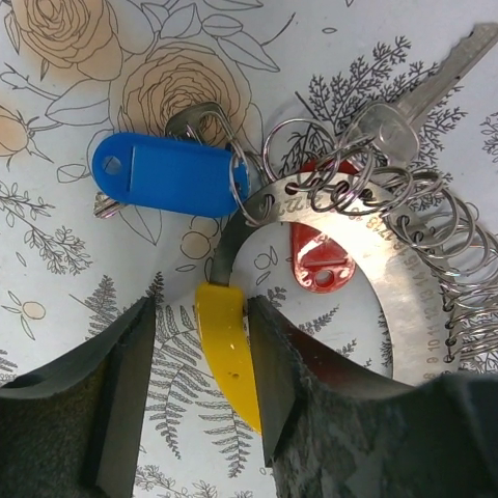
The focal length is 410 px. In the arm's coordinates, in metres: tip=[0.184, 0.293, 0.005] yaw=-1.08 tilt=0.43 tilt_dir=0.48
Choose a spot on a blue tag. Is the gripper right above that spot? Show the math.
Blue tag: at (140, 170)
Where the gripper would land: (203, 304)
Offset right in the image ≈ -0.018 m
Offset up in the image ≈ 0.051 m
Image right, in the arm's axes = (cos(yaw), sin(yaw)) = (cos(-1.08), sin(-1.08)) = (0.471, -0.882)
Image up, in the arm's axes = (-sin(yaw), cos(yaw)) = (0.882, 0.471)
Move = offset right * image right + offset up * image up = -0.018 * (0.471, -0.882) + 0.051 * (0.882, 0.471) = (0.037, 0.040) m
Goal = tip + move = (0.184, 0.293) + (0.037, 0.040) = (0.221, 0.333) m
Length of the move = sqrt(0.037^2 + 0.040^2) = 0.054 m
Lined up (within 0.02 m)? 0.054 >= 0.02, so no
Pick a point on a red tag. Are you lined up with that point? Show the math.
Red tag: at (322, 265)
Where the gripper would land: (203, 304)
Offset right in the image ≈ 0.042 m
Offset up in the image ≈ 0.016 m
Image right, in the arm's axes = (cos(yaw), sin(yaw)) = (cos(-1.08), sin(-1.08)) = (0.471, -0.882)
Image up, in the arm's axes = (-sin(yaw), cos(yaw)) = (0.882, 0.471)
Move = offset right * image right + offset up * image up = 0.042 * (0.471, -0.882) + 0.016 * (0.882, 0.471) = (0.034, -0.030) m
Goal = tip + move = (0.184, 0.293) + (0.034, -0.030) = (0.218, 0.263) m
Length of the move = sqrt(0.034^2 + (-0.030)^2) = 0.045 m
Lined up (within 0.02 m)? 0.045 >= 0.02, so no
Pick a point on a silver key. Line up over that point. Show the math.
Silver key: at (395, 123)
Where the gripper would land: (203, 304)
Offset right in the image ≈ 0.059 m
Offset up in the image ≈ 0.064 m
Image right, in the arm's axes = (cos(yaw), sin(yaw)) = (cos(-1.08), sin(-1.08)) = (0.471, -0.882)
Image up, in the arm's axes = (-sin(yaw), cos(yaw)) = (0.882, 0.471)
Move = offset right * image right + offset up * image up = 0.059 * (0.471, -0.882) + 0.064 * (0.882, 0.471) = (0.084, -0.022) m
Goal = tip + move = (0.184, 0.293) + (0.084, -0.022) = (0.268, 0.271) m
Length of the move = sqrt(0.084^2 + (-0.022)^2) = 0.087 m
Lined up before moving (within 0.02 m)? 0.087 >= 0.02, so no
